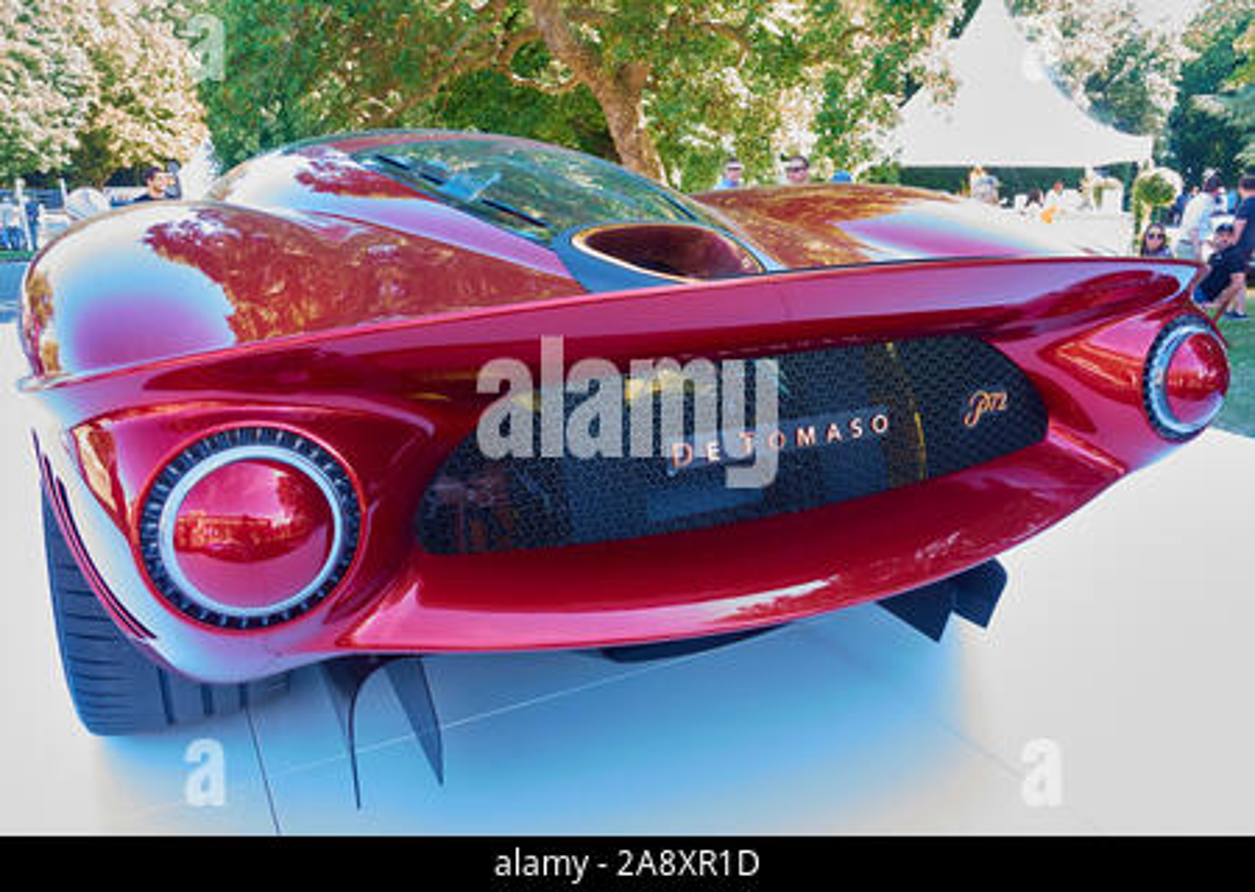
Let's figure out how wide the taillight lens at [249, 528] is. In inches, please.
10.1 inches

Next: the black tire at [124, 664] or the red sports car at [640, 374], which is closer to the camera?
the red sports car

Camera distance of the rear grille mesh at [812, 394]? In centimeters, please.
183.9 centimeters

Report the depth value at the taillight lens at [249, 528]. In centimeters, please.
142.3 centimeters

